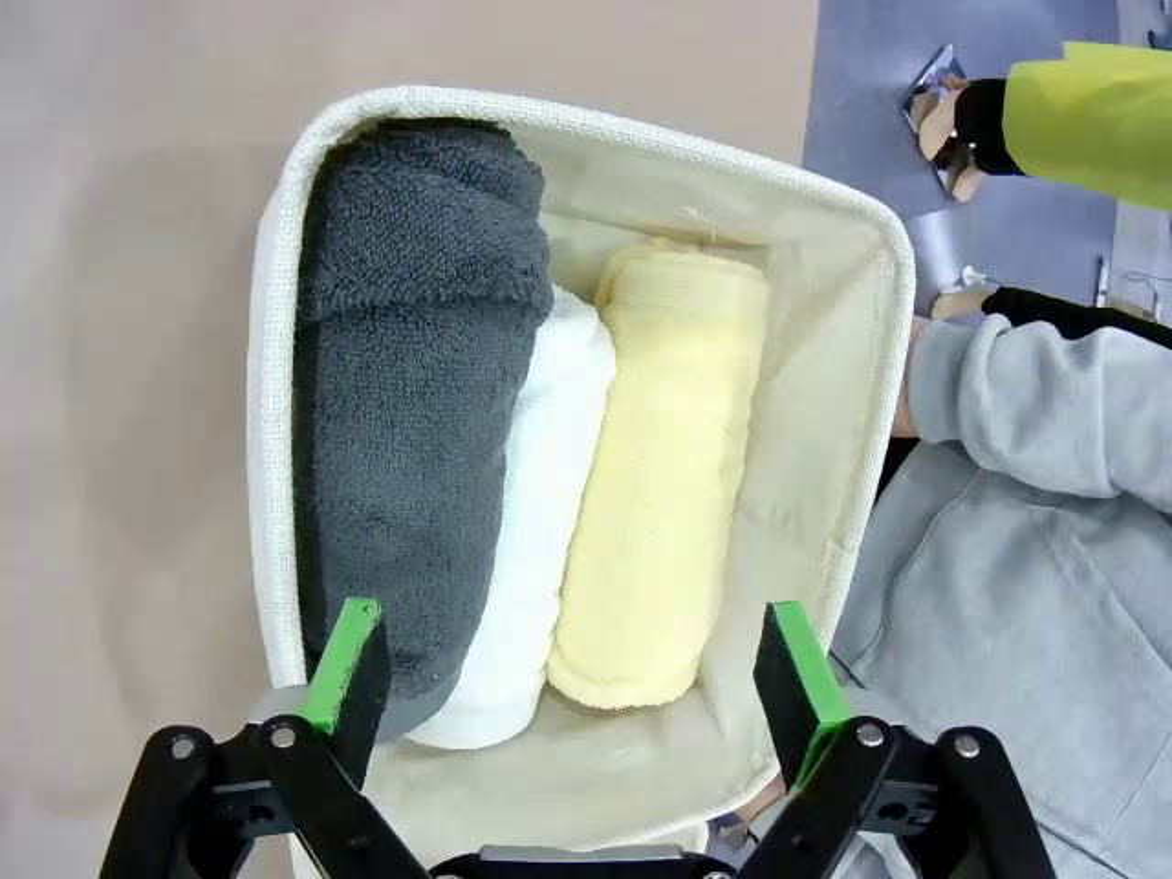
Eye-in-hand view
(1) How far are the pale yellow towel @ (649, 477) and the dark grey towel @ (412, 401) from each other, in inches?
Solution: Roughly 5.0in.
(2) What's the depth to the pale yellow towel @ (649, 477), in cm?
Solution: Roughly 27.2cm.
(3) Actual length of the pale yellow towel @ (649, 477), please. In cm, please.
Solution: Roughly 20.3cm.
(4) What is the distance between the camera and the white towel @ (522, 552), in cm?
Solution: Roughly 25.9cm.
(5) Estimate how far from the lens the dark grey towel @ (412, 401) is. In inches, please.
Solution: Roughly 6.7in.
